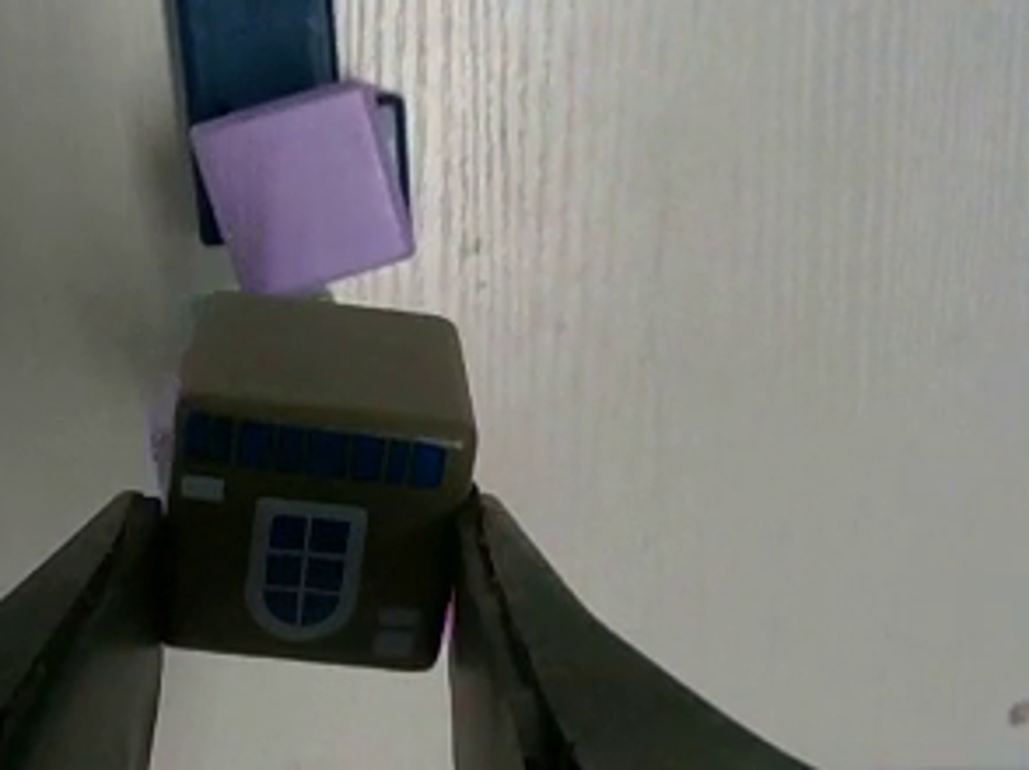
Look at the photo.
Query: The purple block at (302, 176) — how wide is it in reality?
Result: 29 mm.
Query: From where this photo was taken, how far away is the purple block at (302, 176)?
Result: 222 mm.
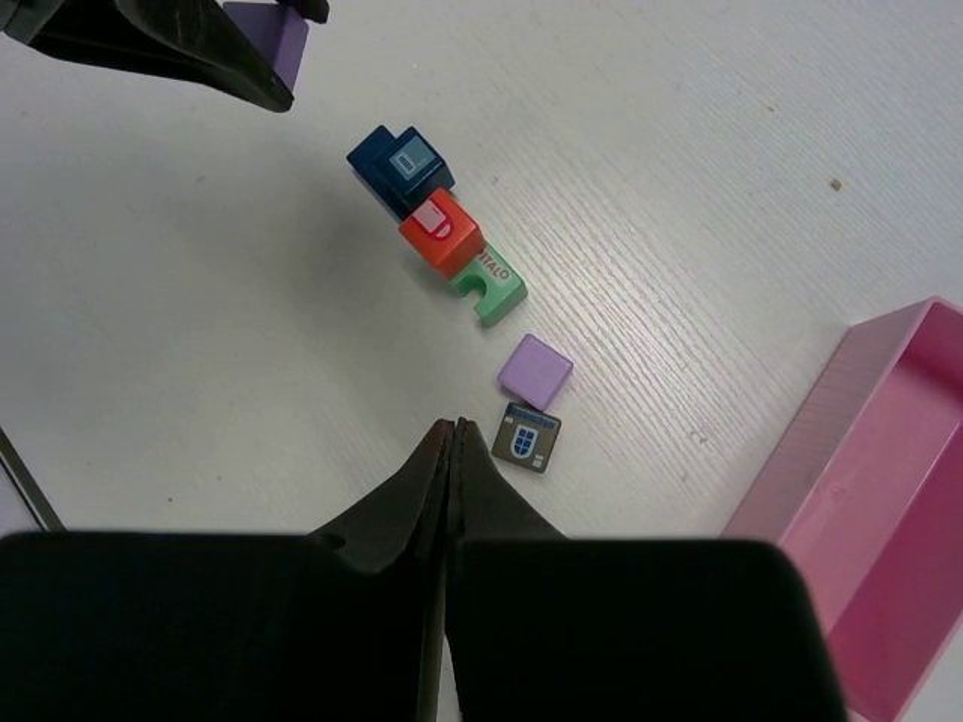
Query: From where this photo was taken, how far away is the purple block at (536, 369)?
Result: 304 mm.
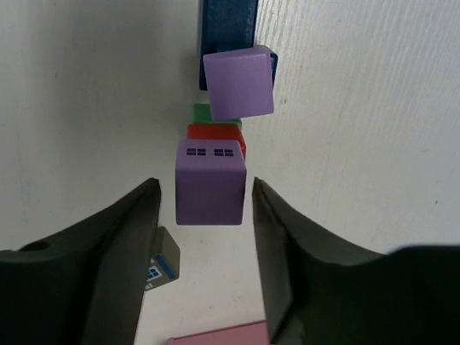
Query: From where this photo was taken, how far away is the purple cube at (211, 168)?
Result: 137 mm.
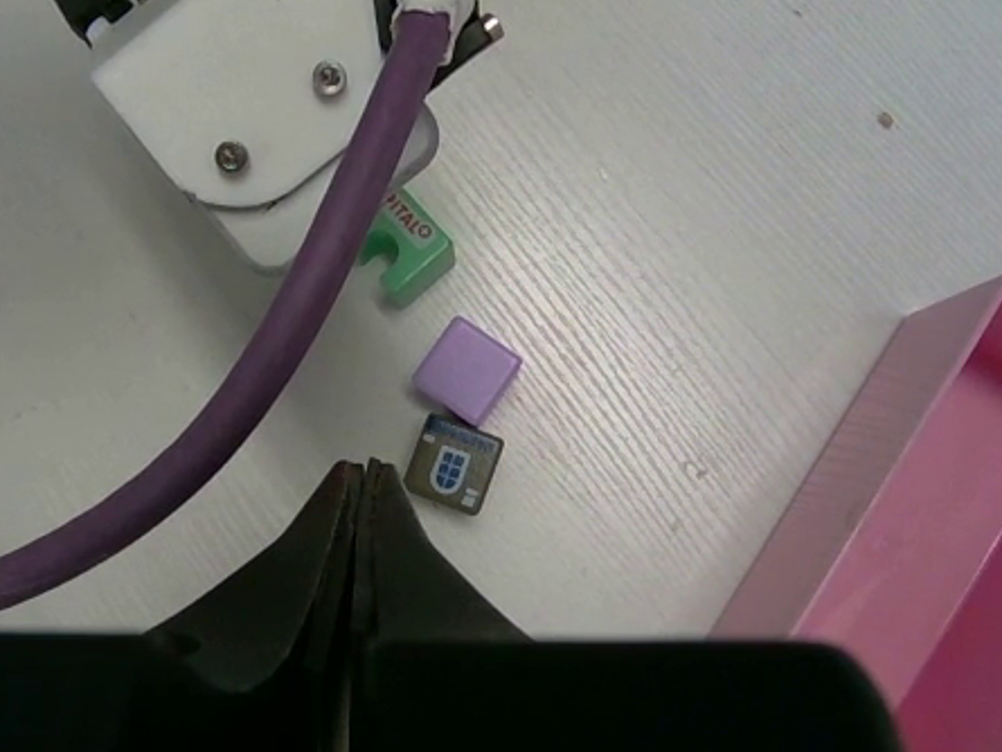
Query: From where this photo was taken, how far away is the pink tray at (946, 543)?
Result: 323 mm.
